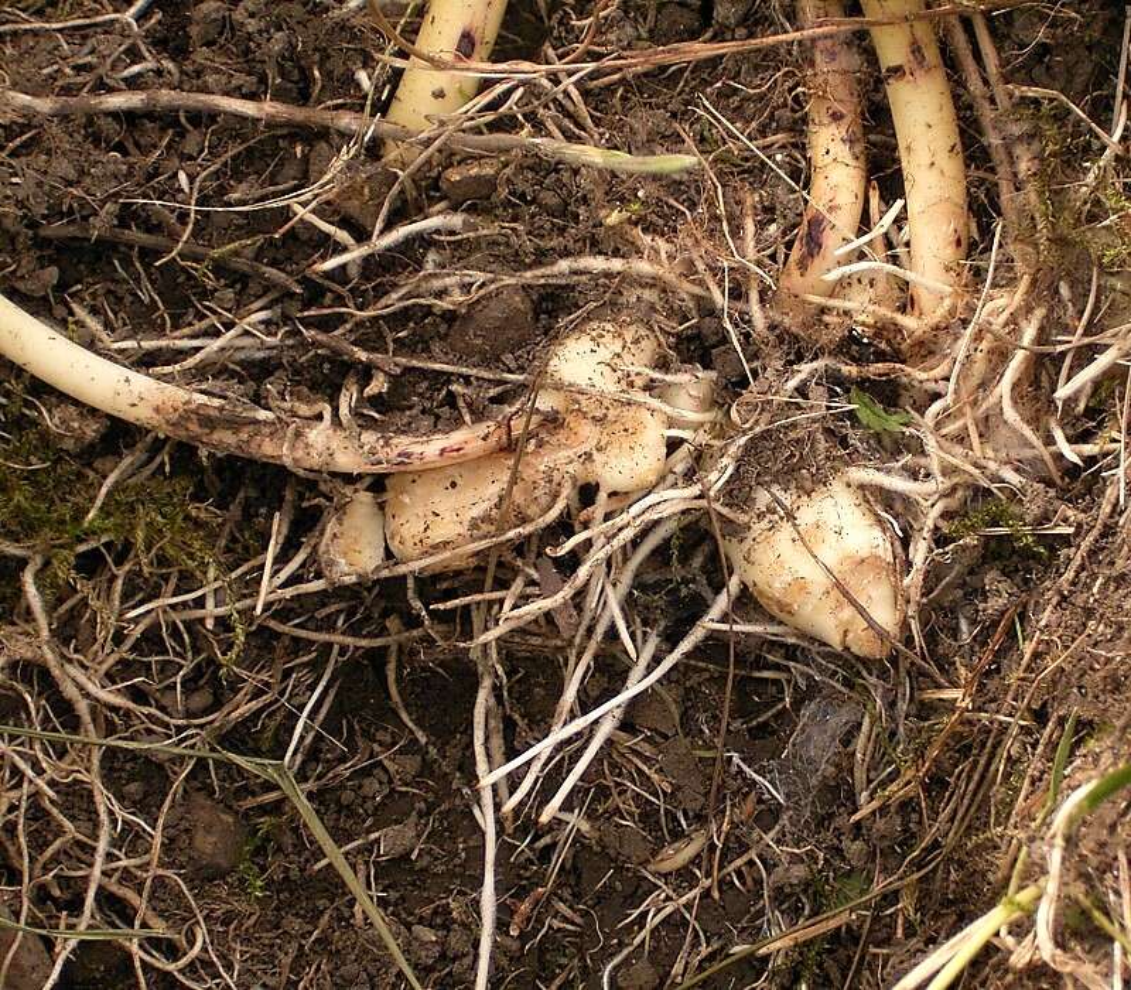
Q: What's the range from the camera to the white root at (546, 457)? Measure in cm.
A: It's roughly 27.5cm from the lens.
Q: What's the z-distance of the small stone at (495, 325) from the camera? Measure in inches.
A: Maybe 11.0in.
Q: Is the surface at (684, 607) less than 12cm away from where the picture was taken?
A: No
